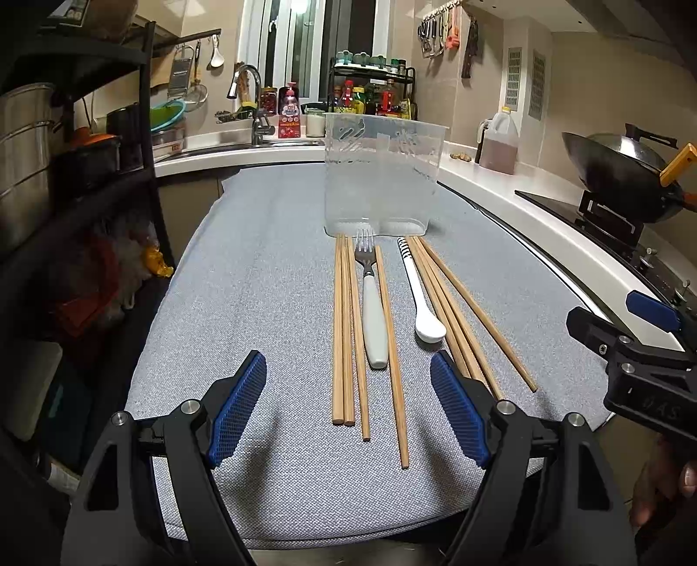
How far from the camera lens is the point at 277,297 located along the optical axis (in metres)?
0.229

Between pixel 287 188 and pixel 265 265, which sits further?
pixel 287 188

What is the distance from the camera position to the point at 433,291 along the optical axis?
0.245 m

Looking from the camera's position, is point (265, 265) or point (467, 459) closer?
point (467, 459)

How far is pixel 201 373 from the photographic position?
153 mm

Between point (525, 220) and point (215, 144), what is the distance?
1.332 m

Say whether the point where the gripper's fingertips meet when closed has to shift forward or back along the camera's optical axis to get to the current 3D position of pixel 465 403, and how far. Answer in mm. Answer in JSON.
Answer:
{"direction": "back", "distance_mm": 54}

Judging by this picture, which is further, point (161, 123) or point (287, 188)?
point (161, 123)

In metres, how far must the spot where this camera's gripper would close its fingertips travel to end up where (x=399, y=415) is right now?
0.051

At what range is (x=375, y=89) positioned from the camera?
1046 mm

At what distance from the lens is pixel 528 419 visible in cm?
6.2

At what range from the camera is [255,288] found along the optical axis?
0.777 feet

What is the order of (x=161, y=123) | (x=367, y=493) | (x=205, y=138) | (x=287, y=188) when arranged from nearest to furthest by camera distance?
(x=367, y=493), (x=287, y=188), (x=161, y=123), (x=205, y=138)

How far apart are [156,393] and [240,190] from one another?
1.552ft

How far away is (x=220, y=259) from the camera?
0.904ft

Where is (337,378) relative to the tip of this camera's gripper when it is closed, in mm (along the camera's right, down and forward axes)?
(-7, 25, 30)

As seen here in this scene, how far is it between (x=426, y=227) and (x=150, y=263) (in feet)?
2.819

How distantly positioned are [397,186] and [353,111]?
0.935 meters

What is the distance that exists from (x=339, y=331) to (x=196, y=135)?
137.0cm

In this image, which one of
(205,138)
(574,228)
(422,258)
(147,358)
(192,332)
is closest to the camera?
(147,358)

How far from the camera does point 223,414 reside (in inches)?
2.67

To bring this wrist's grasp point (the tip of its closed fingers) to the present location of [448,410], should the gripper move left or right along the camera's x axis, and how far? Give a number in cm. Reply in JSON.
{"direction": "right", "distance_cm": 3.9}

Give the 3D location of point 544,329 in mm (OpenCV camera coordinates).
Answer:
(191, 46, 208)

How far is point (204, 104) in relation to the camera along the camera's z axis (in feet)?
3.116

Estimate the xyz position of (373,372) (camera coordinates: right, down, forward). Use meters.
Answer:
(0.016, 0.059, 0.171)

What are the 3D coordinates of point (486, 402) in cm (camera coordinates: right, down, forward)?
(4.6, 4.0, 7.5)

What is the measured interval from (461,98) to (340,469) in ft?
3.643
